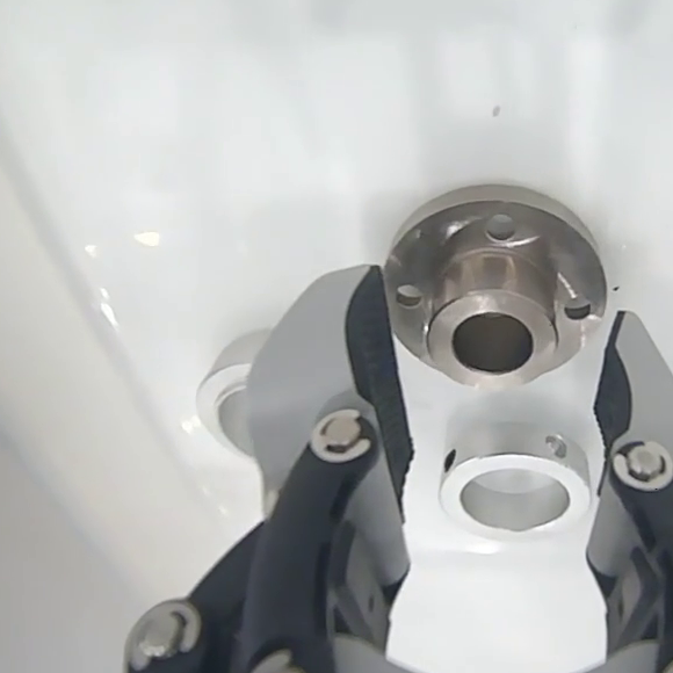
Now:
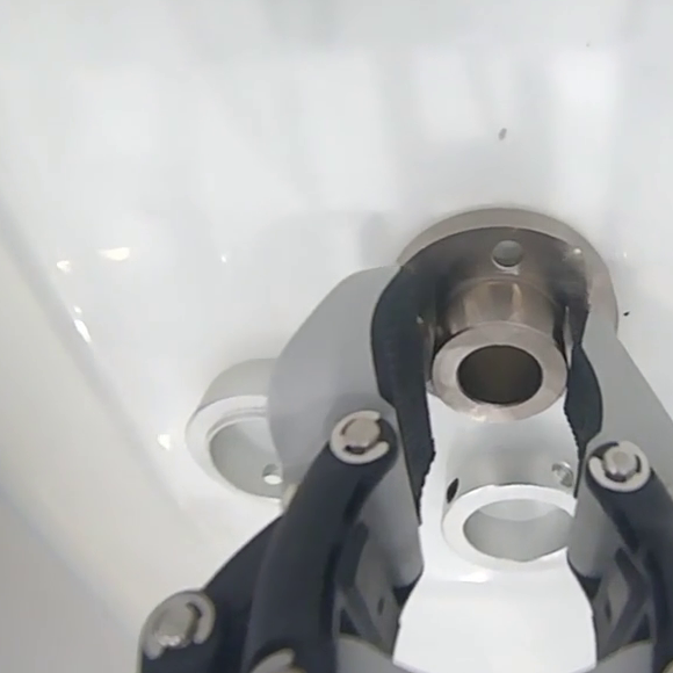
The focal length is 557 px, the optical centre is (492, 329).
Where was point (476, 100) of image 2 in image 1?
[473, 80]
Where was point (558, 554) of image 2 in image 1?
[551, 526]
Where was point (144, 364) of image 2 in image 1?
[158, 334]
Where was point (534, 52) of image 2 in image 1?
[528, 35]
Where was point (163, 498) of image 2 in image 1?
[173, 466]
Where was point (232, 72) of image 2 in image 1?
[245, 52]
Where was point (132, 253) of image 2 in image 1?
[149, 225]
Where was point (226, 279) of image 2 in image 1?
[237, 250]
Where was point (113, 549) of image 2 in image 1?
[125, 516]
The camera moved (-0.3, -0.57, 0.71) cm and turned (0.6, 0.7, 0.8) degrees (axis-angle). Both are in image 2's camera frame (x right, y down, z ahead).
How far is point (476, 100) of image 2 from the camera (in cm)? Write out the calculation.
Match in image 1: (473, 80)
Lens distortion: small
With the camera's turn undone = (473, 80) rotated by (-0.6, -0.7, -0.8) degrees = (463, 87)
Parallax in x = 463 - 476 = -13 px
Pixels from centre = 463 - 492 = -29 px
Depth = (focal length × move right - pixels from centre × move ahead) / parallax = (557 × (-0.3) - (-29) × 0.71) / (-13) = (-167.1 - (-20.59)) / (-13) = -146.51 / (-13) = 11.3 cm
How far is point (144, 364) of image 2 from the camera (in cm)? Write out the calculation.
Match in image 1: (158, 334)
Lens distortion: too large to triangulate
Estimated depth ≈ 15.4 cm
